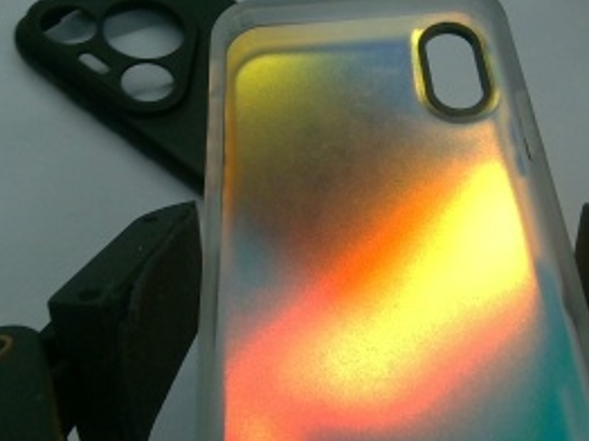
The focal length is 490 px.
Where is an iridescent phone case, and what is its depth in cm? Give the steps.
Pixel: (383, 282)
Endpoints: (203, 239), (567, 239)
Span in the image = 567 − 203 = 364 px
Actual span ≈ 6.8 cm
Depth = focal length × actual span / span in the image = 490 × 6.8 / 364 = 9.2 cm
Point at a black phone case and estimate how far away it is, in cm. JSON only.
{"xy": [124, 61], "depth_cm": 17.3}
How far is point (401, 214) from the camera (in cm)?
9.2
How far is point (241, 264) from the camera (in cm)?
9.0
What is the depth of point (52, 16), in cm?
17.6
